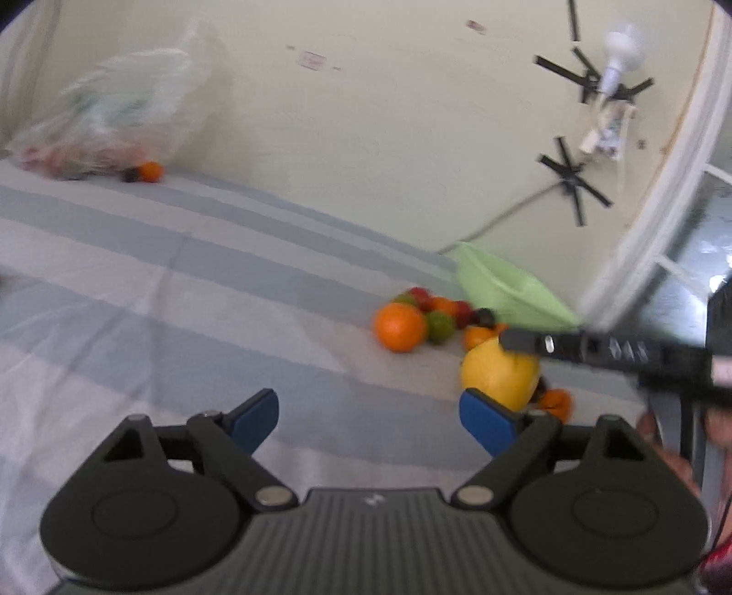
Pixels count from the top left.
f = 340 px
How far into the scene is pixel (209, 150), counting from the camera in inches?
16.7
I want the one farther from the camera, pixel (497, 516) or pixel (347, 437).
pixel (347, 437)
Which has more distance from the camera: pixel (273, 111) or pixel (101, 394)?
pixel (273, 111)
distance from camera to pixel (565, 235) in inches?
24.4
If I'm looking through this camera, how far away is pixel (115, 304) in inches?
6.8
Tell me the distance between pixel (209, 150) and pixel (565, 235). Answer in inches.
26.8
